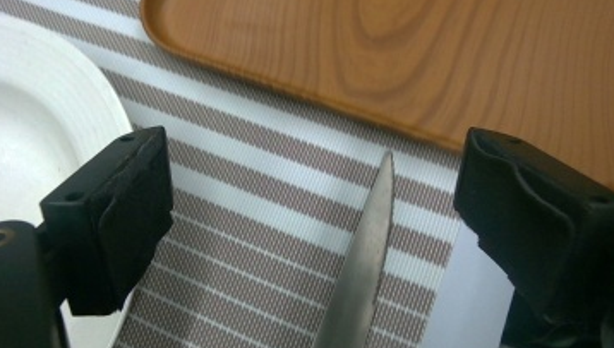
Query: Does the spot at pixel 400,47 appear closer to the camera than the slim table knife near 357,266 in this picture?
Result: no
Query: If I'm looking through this camera, how far away is the spot at pixel 59,211?
Result: The camera is 65 mm from the spot at pixel 59,211.
Query: How long would a straight line from the brown-and-white striped placemat near 268,189 to the spot at pixel 515,120 be?
Result: They're about 125 mm apart.
Query: What is the true 3D distance from the slim table knife near 357,266 to the spot at pixel 400,47?
Result: 113 mm or so.
Query: How far are the spot at pixel 69,187 and the spot at pixel 407,309 from each other?
Result: approx 147 mm
